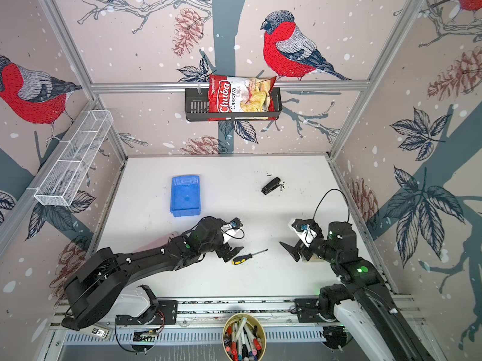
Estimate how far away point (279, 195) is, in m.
1.065
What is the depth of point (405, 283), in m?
0.815
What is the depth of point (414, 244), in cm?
75.8
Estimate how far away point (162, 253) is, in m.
0.554
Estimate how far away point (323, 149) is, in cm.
125.8
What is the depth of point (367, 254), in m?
0.886
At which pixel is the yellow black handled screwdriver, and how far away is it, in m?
(241, 259), 0.844 m
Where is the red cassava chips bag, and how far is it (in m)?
(231, 97), 0.893 m
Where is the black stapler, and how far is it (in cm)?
(274, 184), 106.0 cm
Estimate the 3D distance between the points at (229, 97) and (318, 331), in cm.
88.9
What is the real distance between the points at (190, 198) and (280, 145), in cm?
58.3
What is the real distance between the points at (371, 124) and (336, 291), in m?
0.735
